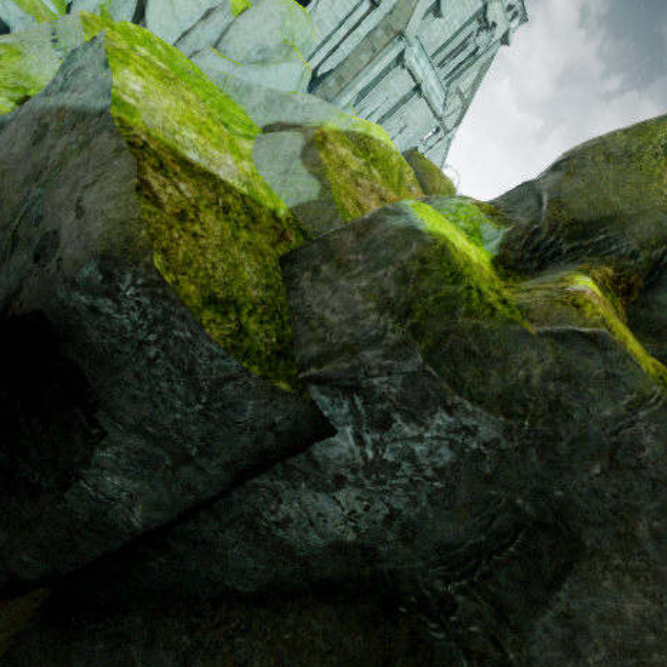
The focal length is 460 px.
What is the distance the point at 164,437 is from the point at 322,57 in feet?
98.9

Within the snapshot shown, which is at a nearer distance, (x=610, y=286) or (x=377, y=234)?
(x=377, y=234)

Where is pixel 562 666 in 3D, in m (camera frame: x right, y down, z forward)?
(0.84, 1.24, 1.76)

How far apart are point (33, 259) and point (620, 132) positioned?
3212mm

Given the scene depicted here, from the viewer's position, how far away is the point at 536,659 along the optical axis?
5.95 ft

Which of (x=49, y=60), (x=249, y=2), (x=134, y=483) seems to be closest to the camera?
(x=134, y=483)

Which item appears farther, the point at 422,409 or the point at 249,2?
the point at 249,2

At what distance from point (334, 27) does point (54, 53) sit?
27.4 m

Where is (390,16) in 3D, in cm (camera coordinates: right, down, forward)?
(284, -1646, 2455)

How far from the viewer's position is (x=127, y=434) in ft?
5.99

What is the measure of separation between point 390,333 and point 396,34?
2720 centimetres

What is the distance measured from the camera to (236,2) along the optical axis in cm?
1664

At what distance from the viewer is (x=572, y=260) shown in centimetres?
255

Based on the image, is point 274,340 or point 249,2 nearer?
point 274,340

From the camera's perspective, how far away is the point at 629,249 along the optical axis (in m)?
2.50

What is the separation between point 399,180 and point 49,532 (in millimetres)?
4916

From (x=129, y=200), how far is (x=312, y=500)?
149cm

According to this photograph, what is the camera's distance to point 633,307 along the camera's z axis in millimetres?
2396

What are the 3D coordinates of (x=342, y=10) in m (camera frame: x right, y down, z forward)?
(0.35, -17.74, 25.73)

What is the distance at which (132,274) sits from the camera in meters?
1.47

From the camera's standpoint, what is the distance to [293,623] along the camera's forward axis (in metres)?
2.31

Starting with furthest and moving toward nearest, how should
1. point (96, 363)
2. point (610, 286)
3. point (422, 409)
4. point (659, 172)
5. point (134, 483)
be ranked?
point (659, 172)
point (610, 286)
point (134, 483)
point (422, 409)
point (96, 363)

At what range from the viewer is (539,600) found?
1.90 metres
